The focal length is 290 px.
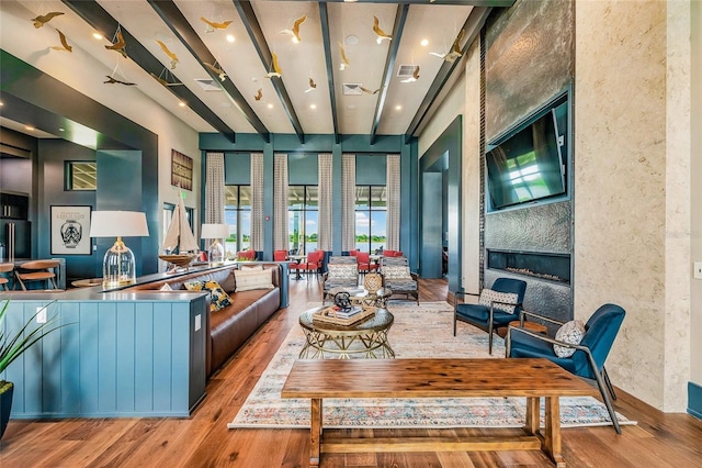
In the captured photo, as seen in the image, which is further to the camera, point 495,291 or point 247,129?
point 247,129

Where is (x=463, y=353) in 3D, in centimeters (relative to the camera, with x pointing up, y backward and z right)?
(-134, -331, 127)

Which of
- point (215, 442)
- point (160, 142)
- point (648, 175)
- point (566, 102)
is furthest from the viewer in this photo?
point (160, 142)

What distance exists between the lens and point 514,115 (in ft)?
12.6

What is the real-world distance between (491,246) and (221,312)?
3855 millimetres

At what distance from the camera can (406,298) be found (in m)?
6.05

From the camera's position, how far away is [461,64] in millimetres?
5395

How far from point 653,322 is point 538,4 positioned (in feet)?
11.6

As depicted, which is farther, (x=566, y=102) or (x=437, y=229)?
(x=437, y=229)

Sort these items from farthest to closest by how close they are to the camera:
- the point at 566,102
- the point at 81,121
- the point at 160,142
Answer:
the point at 160,142 → the point at 81,121 → the point at 566,102

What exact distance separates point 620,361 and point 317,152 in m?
8.69

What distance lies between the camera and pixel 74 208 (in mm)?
6859

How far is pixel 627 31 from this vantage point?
2.41 meters

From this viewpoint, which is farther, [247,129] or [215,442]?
[247,129]

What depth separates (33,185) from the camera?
6707 mm

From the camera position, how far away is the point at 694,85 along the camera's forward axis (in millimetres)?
2125

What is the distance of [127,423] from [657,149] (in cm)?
436

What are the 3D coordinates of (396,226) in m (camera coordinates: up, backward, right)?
(0.23, -9.62, 1.49)

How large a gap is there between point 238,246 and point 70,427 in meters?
8.24

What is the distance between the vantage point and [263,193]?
9453mm

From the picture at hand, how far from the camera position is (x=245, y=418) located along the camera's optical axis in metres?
2.11

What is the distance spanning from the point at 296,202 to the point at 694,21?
921 cm

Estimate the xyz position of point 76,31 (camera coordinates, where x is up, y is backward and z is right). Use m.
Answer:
(3.01, -4.36, -4.08)
